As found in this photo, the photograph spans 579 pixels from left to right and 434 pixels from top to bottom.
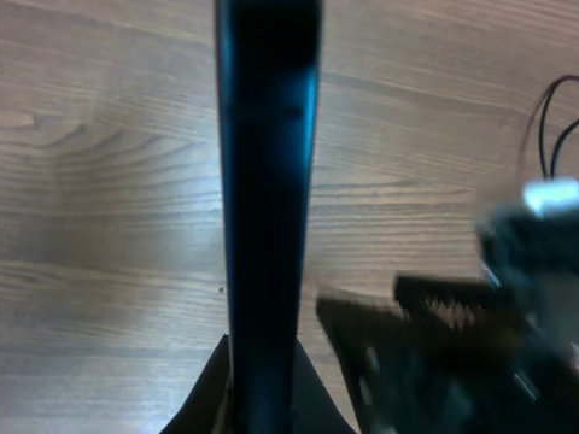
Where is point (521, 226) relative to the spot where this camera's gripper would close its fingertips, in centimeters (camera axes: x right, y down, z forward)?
(9.1, -3.1, 5.3)

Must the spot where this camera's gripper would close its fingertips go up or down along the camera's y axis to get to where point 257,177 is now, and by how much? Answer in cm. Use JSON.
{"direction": "up", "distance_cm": 3.9}

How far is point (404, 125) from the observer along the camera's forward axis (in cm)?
42.5

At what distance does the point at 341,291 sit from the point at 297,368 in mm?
345

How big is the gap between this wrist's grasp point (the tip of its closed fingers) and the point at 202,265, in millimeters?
279

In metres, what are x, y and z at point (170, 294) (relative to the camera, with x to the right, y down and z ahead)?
(-0.110, 0.072, 0.356)

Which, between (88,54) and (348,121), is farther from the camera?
(348,121)

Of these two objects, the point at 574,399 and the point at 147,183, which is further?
the point at 147,183

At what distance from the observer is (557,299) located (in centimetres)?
15.2

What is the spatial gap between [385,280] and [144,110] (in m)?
0.296

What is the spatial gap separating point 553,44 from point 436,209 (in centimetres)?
25.3

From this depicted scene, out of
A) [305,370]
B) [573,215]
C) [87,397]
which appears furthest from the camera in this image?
[87,397]

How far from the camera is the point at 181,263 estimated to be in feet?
1.174

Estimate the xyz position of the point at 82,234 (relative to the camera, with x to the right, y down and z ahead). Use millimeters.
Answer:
(-180, 15, 329)

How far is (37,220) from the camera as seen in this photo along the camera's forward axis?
317mm

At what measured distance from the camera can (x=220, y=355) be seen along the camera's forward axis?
0.262 ft

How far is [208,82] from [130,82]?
68 mm

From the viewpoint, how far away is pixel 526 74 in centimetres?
47.3

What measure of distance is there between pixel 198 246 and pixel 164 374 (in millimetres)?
123

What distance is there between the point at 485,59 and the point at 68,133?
0.443 meters

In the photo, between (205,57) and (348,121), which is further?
(348,121)

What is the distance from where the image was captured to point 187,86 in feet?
1.154

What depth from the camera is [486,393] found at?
0.499 feet

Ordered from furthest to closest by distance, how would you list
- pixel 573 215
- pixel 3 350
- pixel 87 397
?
pixel 87 397
pixel 3 350
pixel 573 215

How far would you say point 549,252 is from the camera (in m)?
0.143

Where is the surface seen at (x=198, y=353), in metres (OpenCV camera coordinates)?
(-0.087, 0.130, 0.367)

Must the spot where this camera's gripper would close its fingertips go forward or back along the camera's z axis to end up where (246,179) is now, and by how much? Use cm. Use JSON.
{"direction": "back", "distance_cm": 4.5}
